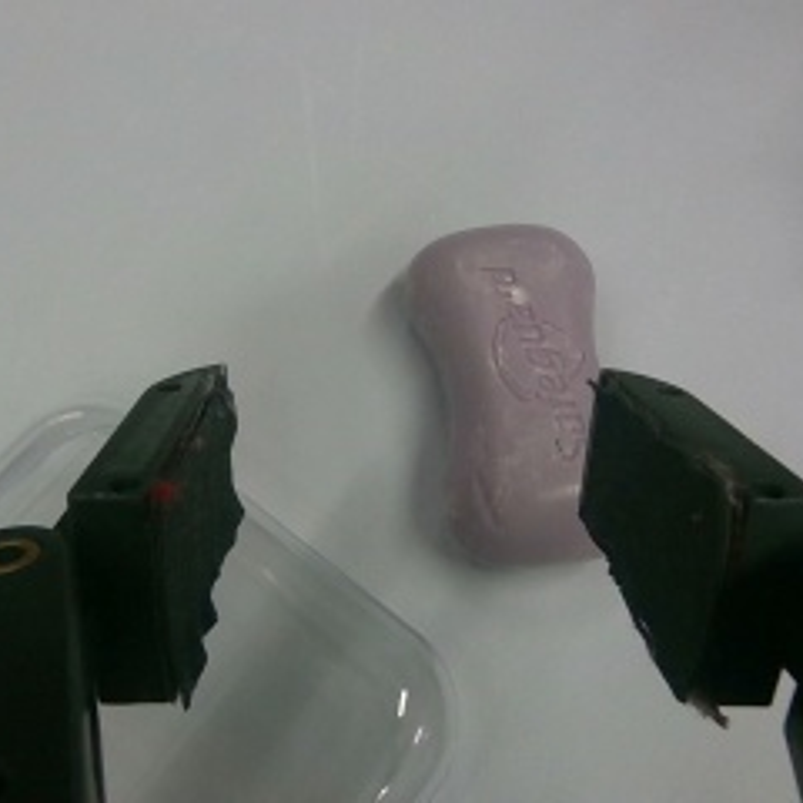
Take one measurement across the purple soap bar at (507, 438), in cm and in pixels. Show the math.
True span ≈ 8.7 cm
Opposite edges: (499, 229), (512, 560)
Span in the image = √((512 − 499)² + (560 − 229)²) = 331 px
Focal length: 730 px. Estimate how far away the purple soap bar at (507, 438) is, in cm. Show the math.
Depth = focal length × true span ÷ span in the image = 730 × 8.7 ÷ 331 = 19.2 cm
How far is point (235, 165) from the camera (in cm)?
24.2
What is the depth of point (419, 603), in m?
0.18
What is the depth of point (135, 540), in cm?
7.3
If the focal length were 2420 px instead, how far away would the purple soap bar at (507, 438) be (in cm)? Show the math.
Depth = focal length × true span ÷ span in the image = 2420 × 8.7 ÷ 331 = 63.6 cm
